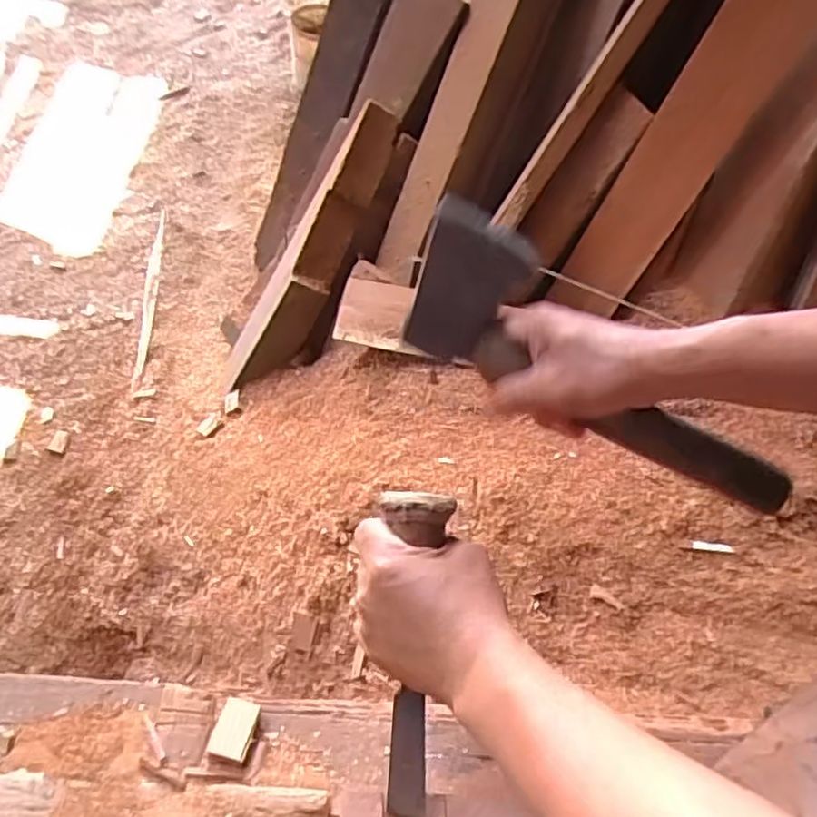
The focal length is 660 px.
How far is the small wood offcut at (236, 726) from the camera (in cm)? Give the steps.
Opposite edges: (244, 699), (223, 761)
Real size ≈ 5.0 cm
Size in the image = √((244 − 223)² + (761 − 699)²) = 65 px
Distance from the camera = focal length × real size / size in the image = 660 × 5.0 / 65 = 50.8 cm
